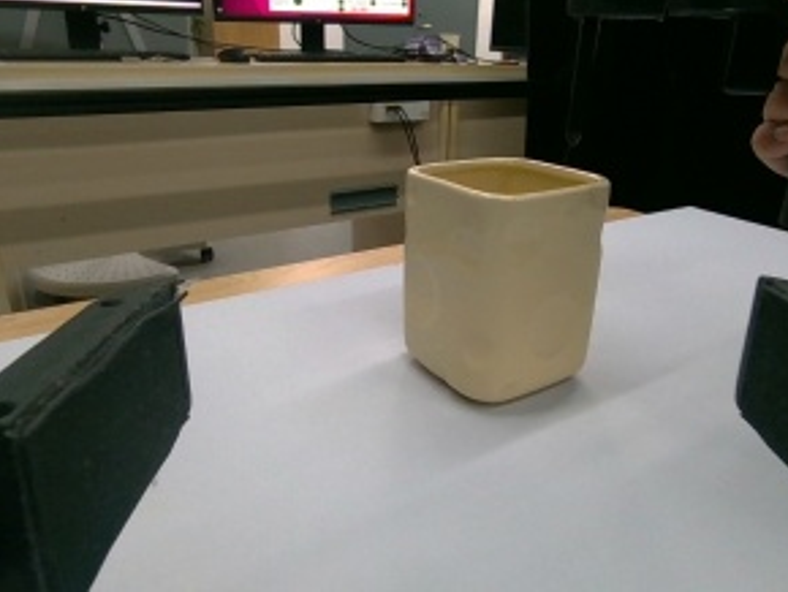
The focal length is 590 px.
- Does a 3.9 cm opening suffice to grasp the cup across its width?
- no
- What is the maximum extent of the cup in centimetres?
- 13.6 cm
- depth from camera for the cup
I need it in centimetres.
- 25.6 cm
